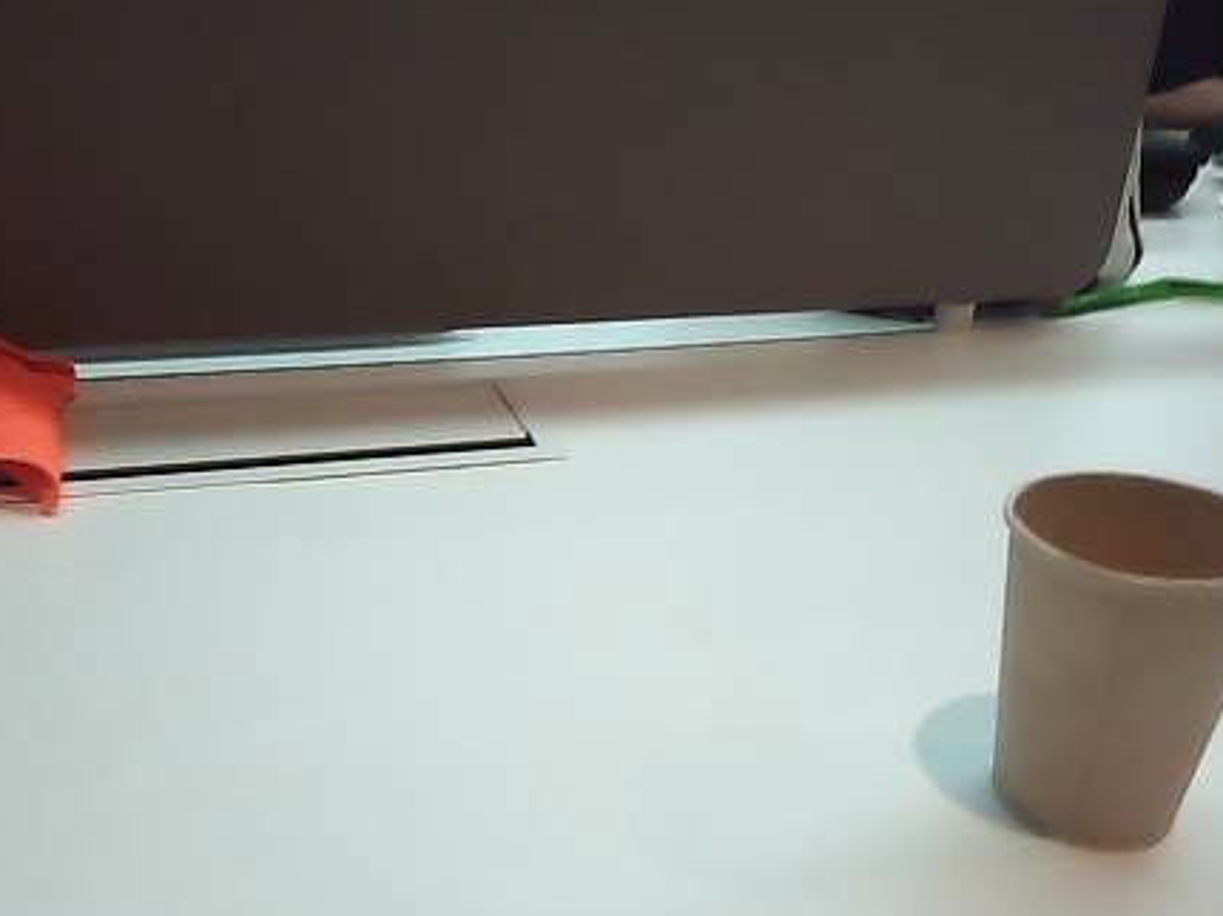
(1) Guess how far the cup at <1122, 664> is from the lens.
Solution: 33.7 centimeters
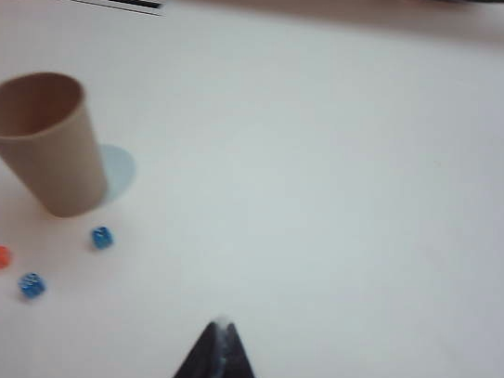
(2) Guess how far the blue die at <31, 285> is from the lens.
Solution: 28.4 centimeters
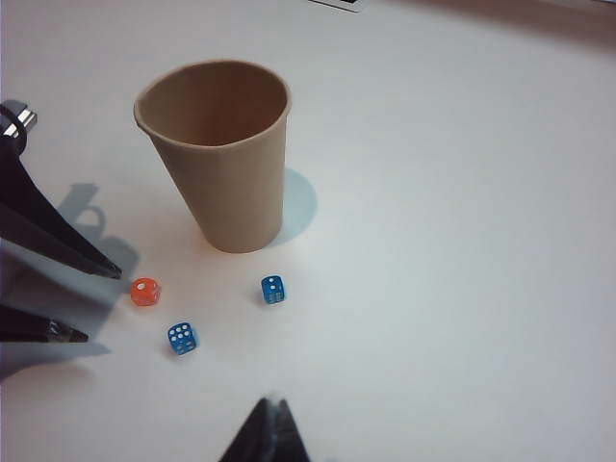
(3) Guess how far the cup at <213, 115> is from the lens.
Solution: 25.9 centimeters
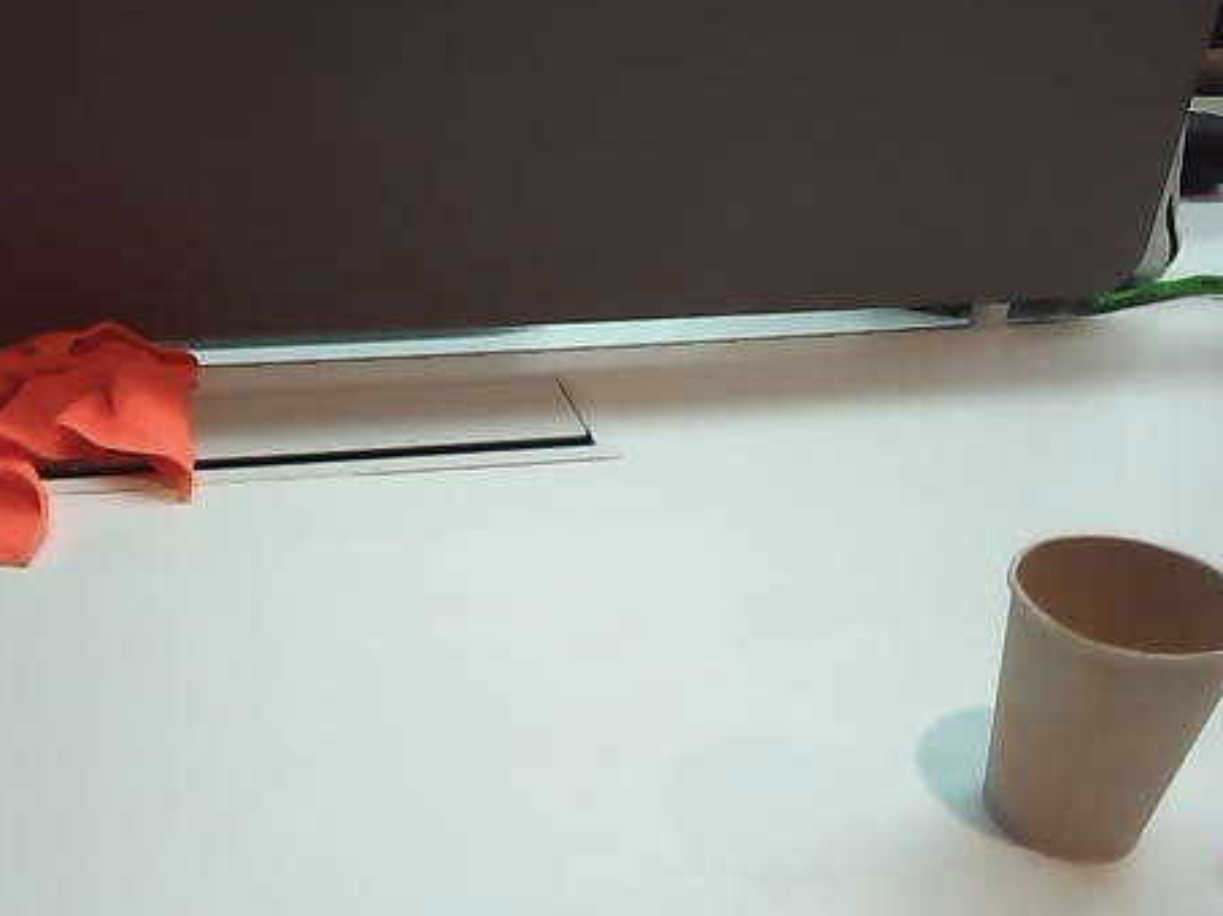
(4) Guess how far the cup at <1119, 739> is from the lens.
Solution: 37.9 centimeters
